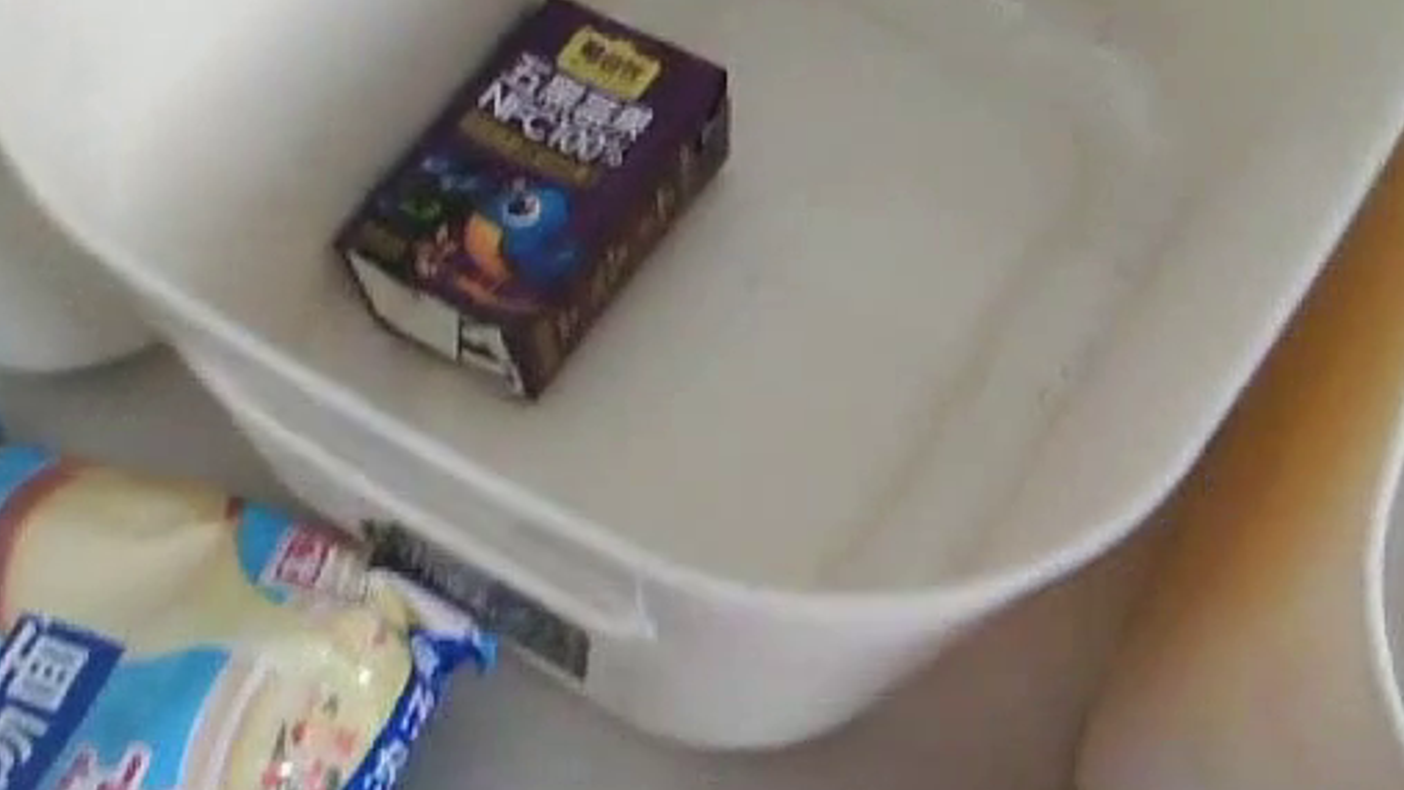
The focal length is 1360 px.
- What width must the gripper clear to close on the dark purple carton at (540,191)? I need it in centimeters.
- That'd be about 5.5 centimeters.
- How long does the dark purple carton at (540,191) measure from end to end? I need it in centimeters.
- Probably 9.1 centimeters.
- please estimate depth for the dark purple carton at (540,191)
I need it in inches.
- About 12.0 inches from the camera.
